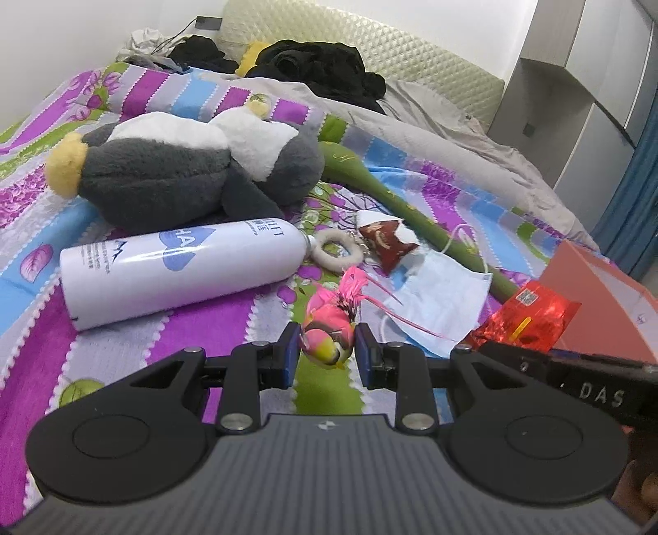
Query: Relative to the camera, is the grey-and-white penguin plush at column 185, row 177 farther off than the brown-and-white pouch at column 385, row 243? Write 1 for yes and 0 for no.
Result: 0
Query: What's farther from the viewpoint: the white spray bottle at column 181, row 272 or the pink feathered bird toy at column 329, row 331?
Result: The white spray bottle
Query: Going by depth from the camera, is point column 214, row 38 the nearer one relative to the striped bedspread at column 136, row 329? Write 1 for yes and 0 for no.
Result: 0
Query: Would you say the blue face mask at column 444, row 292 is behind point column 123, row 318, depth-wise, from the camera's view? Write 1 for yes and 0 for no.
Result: 1
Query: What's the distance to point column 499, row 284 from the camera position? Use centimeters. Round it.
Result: ~37 cm
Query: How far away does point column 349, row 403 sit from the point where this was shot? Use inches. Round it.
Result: ~7 in
